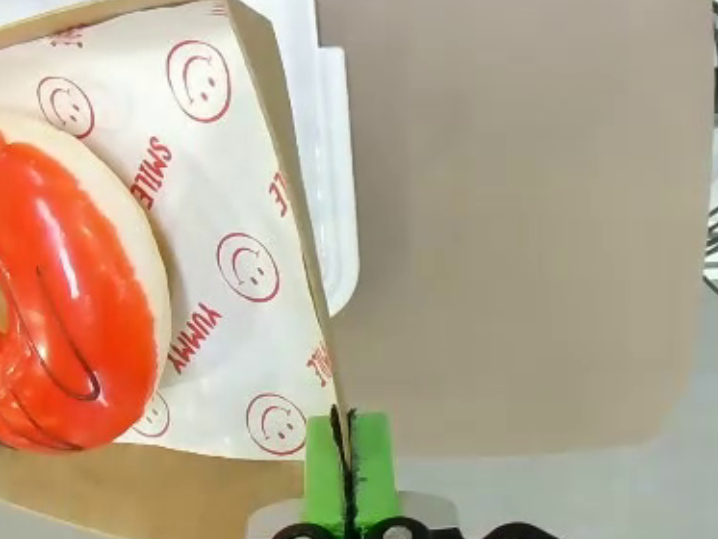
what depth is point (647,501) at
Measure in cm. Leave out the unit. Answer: 153.9
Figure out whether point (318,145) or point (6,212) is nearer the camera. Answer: point (6,212)
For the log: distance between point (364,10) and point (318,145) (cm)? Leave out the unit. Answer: 9.0
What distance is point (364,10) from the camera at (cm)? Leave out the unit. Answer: 41.4
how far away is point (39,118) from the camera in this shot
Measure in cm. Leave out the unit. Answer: 15.4
